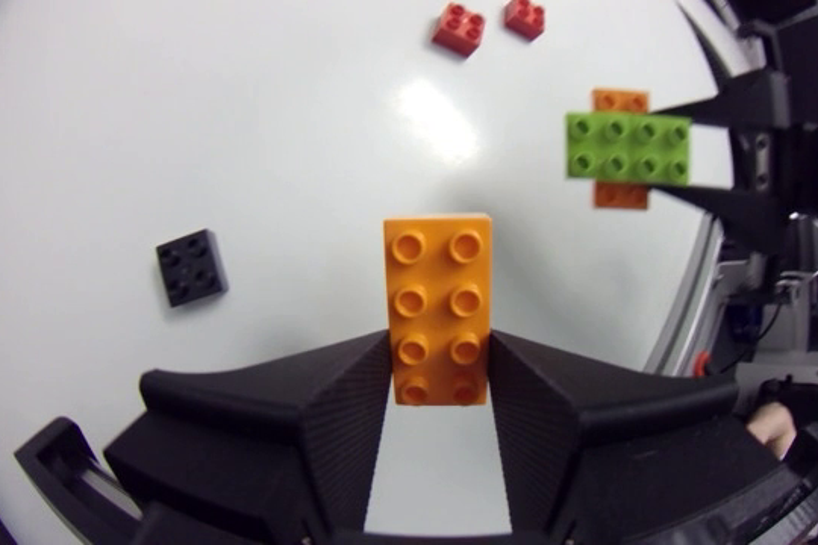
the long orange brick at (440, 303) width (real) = 3.1 cm
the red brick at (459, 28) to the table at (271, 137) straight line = 14.8 cm
